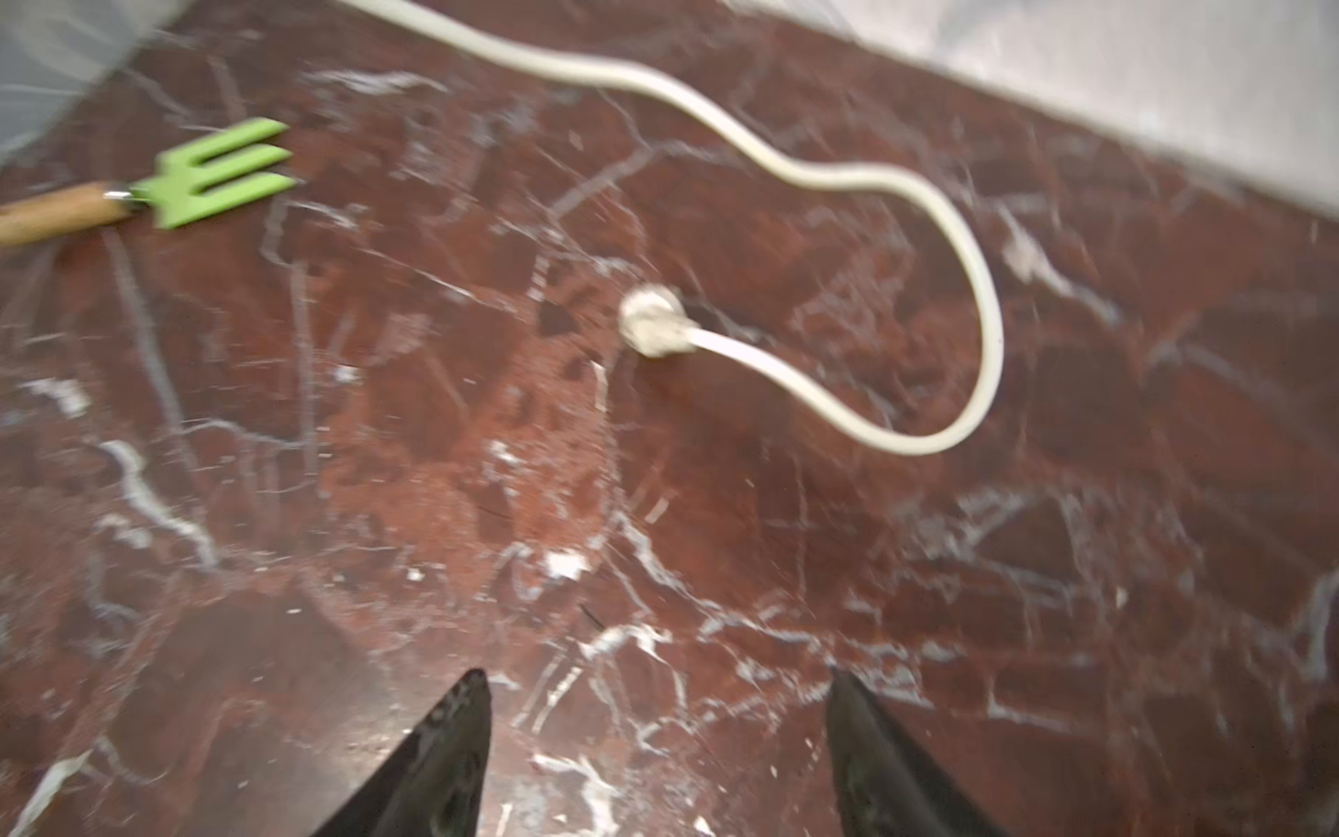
> To pick up the plug seen at (653, 330), how wide is it across?
about 0.038 meters
> Say how far the plug seen at (653, 330) is from the garden fork seen at (217, 171).
about 0.340 meters
> From the camera's point of view, which is nearer: the garden fork seen at (217, 171) or the plug seen at (653, 330)?
the plug
